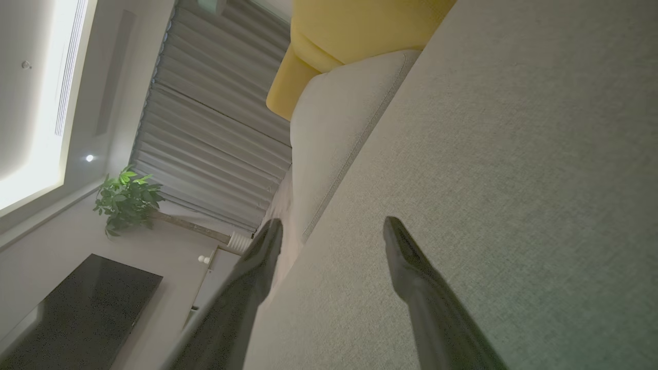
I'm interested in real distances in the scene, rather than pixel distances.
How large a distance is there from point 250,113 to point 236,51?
760mm

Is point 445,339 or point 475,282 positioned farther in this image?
point 475,282

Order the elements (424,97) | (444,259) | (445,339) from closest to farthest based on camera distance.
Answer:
(445,339) < (444,259) < (424,97)

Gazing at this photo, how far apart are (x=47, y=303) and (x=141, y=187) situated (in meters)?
1.540

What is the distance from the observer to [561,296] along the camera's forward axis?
11.5 centimetres

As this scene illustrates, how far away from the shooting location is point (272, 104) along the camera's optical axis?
2.733 meters

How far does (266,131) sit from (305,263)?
355.1 cm

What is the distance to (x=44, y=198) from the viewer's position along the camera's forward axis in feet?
8.636

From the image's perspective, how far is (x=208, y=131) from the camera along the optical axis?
11.717 ft

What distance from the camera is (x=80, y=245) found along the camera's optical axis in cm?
255.1

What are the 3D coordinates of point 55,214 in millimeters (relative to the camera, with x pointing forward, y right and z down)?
(2650, -3007, 100)

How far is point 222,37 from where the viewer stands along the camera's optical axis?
123.16 inches

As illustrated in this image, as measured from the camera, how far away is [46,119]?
2350 mm

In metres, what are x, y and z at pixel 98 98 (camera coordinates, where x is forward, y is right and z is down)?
(2.868, -2.712, -1.260)

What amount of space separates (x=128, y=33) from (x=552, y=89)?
164.20 inches

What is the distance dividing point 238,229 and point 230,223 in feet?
0.573

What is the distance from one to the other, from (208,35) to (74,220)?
269.7 cm

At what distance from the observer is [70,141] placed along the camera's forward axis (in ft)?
8.804

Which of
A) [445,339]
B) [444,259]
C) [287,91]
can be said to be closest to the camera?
[445,339]

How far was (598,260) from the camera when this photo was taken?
0.108 m

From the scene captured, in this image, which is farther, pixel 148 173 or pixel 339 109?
pixel 148 173

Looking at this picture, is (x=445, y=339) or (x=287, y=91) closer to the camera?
(x=445, y=339)

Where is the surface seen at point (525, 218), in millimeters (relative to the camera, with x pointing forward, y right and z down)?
(142, 112, 8)
